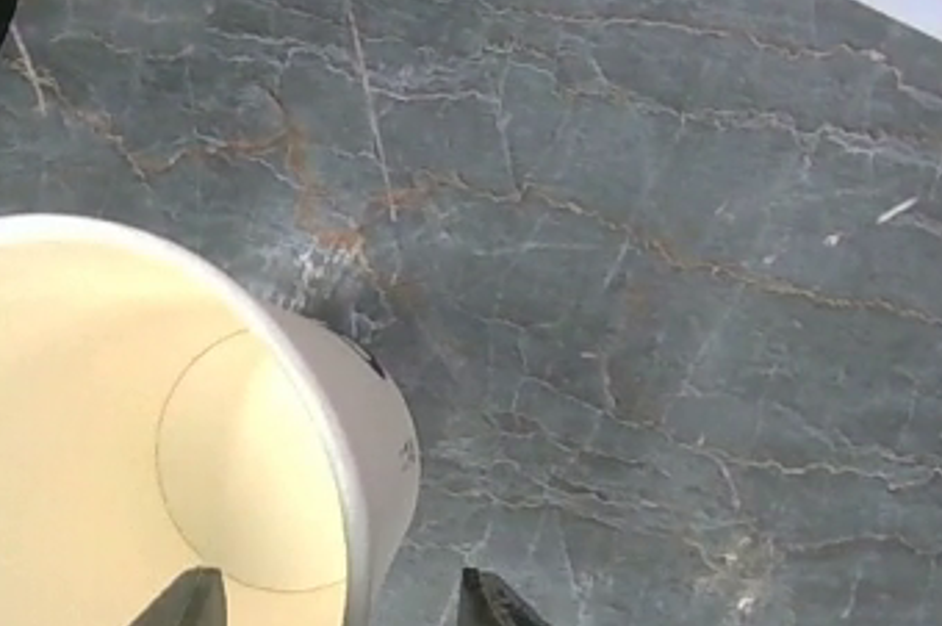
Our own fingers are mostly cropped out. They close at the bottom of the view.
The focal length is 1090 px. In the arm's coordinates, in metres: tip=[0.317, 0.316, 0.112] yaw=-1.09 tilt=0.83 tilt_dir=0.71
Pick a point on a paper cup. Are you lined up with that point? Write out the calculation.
Paper cup: pixel (56, 416)
Spot straight below the gripper: (448, 510)
Offset right in the picture ≈ -0.063 m
Offset up in the picture ≈ 0.024 m
Picture right, in the arm's axes = (cos(yaw), sin(yaw)) = (cos(-1.09), sin(-1.09)) = (0.462, -0.887)
Picture up, in the arm's axes = (-sin(yaw), cos(yaw)) = (0.887, 0.462)
Move = offset right × picture right + offset up × picture up = -0.063 × (0.462, -0.887) + 0.024 × (0.887, 0.462) = (-0.008, 0.067) m
New position = tip + move = (0.317, 0.316) + (-0.008, 0.067) = (0.309, 0.383) m
Distance to move = √((-0.008)² + 0.067²) = 0.067 m
Lined up (within 0.02 m)? 0.067 ≥ 0.02, so no
